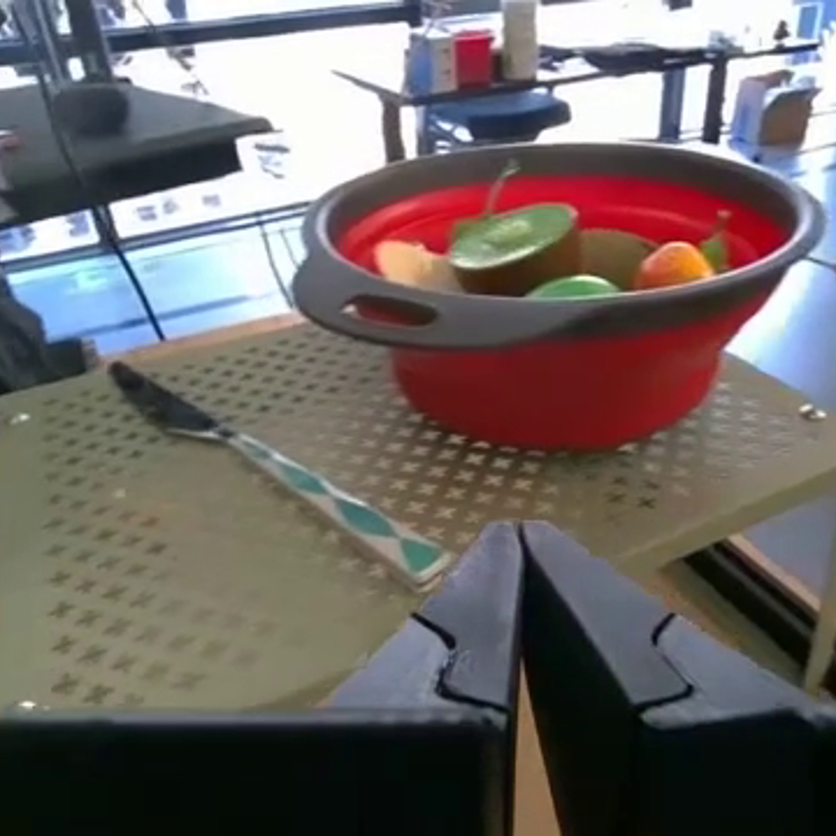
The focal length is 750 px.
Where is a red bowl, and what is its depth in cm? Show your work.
Position in the image: (546, 375)
Edge pixels: (296, 297), (765, 297)
Apparent size = 765 − 296 = 469 px
Real size ≈ 15.1 cm
Distance = focal length × real size / apparent size = 750 × 15.1 / 469 = 24.1 cm
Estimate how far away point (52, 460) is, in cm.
30.4
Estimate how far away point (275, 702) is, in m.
0.202
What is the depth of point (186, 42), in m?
3.138
